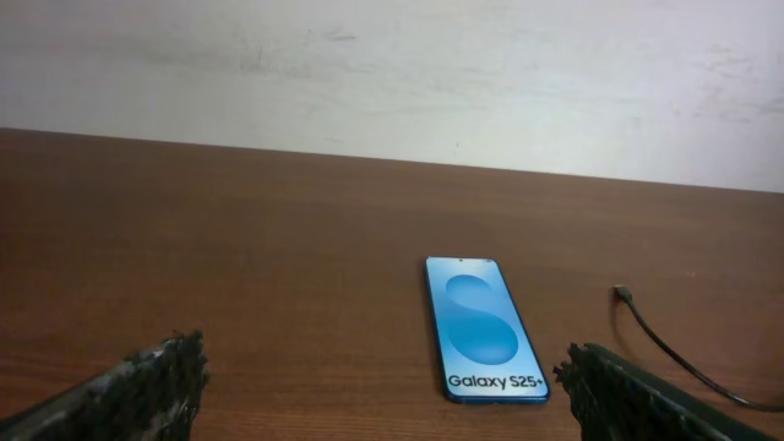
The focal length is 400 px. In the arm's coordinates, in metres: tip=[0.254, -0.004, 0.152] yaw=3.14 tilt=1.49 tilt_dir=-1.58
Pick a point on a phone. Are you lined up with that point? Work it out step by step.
Phone: at (491, 368)
Going straight down, the gripper lands: below the image
Error right in the image ≈ 0.088 m
Error up in the image ≈ 0.134 m
Image right, in the arm's axes = (cos(yaw), sin(yaw)) = (cos(3.14), sin(3.14)) = (-1.000, 0.002)
Image up, in the arm's axes = (-sin(yaw), cos(yaw)) = (-0.002, -1.000)
Move = error right × image right + error up × image up = 0.088 × (-1.000, 0.002) + 0.134 × (-0.002, -1.000) = (-0.088, -0.134) m
Target = tip + move = (0.254, -0.004) + (-0.088, -0.134) = (0.166, -0.138) m
Length of the move = √((-0.088)² + (-0.134)²) = 0.160 m
Lined up (within 0.02 m)? 0.160 ≥ 0.02, so no
